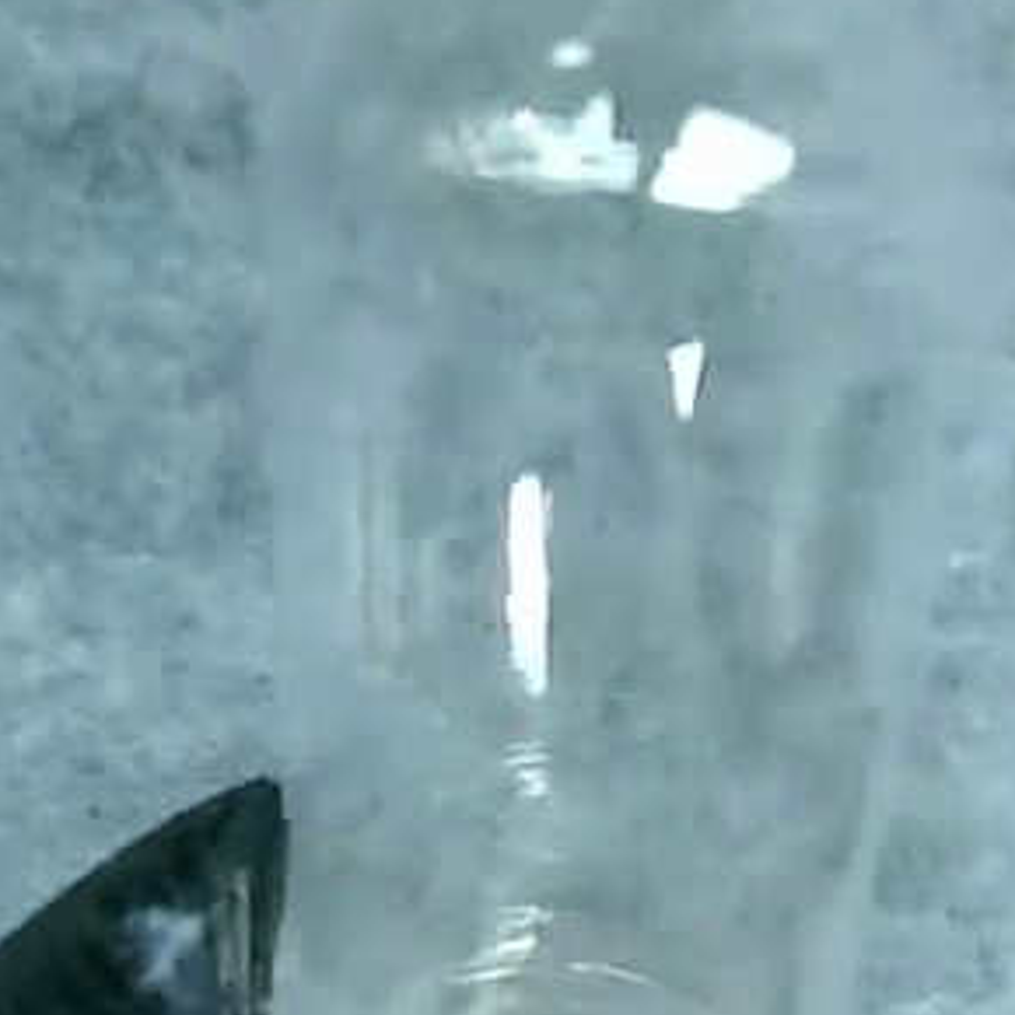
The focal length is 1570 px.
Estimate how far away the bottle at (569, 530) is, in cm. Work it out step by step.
Physical size ≈ 5.2 cm
Edge pixels: (278, 530), (939, 530)
Size in pixels = 939 − 278 = 661 px
Distance from the camera = focal length × physical size / size in pixels = 1570 × 5.2 / 661 = 12.4 cm
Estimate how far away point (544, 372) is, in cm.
11.9
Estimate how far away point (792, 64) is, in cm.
10.7
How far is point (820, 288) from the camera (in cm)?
11.4
